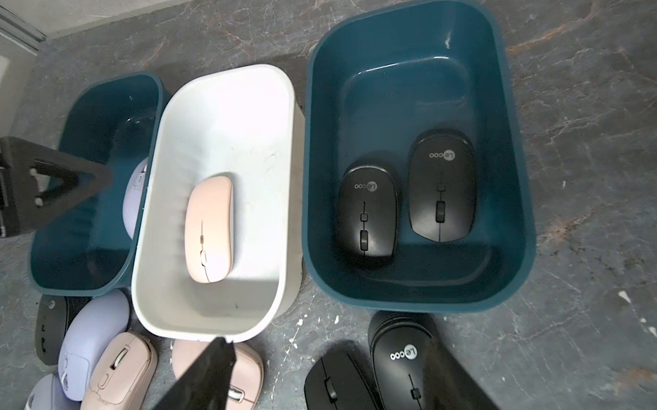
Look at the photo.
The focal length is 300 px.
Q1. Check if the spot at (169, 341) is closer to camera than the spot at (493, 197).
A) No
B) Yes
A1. A

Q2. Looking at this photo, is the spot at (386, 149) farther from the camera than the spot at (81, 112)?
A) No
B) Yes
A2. A

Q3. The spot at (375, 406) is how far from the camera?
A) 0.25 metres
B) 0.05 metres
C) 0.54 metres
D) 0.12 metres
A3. A

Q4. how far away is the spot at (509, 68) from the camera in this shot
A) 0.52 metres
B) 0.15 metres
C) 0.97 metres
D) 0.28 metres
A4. D

